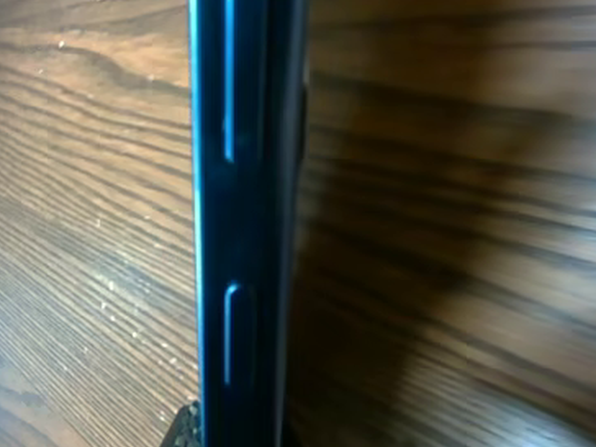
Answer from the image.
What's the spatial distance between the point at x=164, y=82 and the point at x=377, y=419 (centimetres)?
My estimate is 10.5cm.
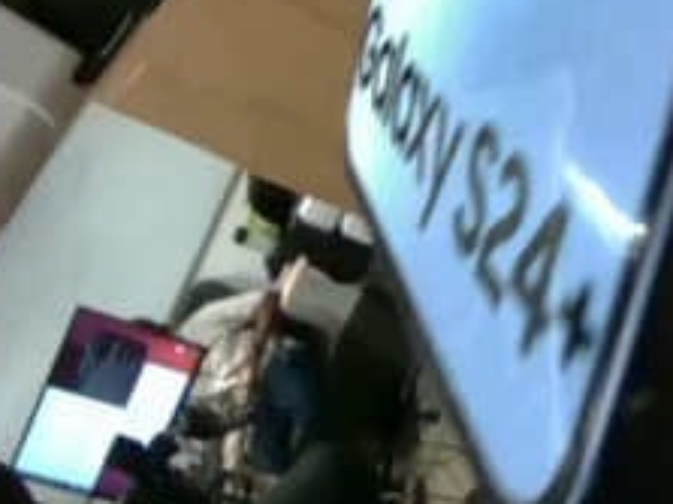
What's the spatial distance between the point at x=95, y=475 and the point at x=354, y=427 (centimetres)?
My estimate is 119.9cm.
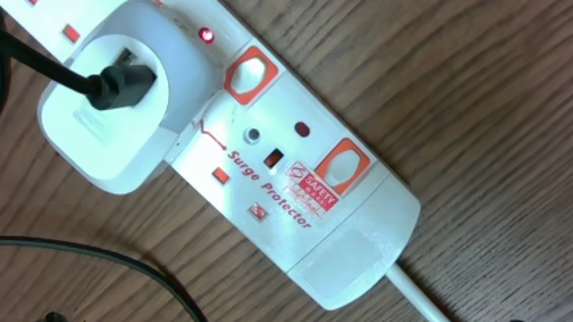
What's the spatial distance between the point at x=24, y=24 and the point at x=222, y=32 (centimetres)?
My estimate is 8.5cm.
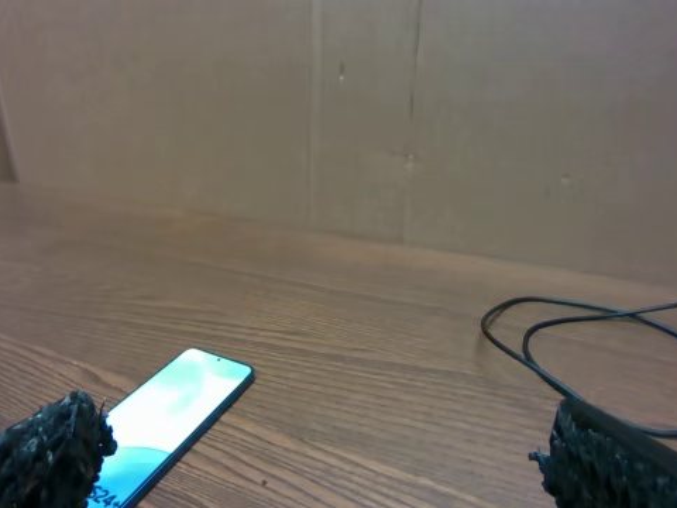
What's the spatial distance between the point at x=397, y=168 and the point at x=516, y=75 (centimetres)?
My estimate is 18.3cm.
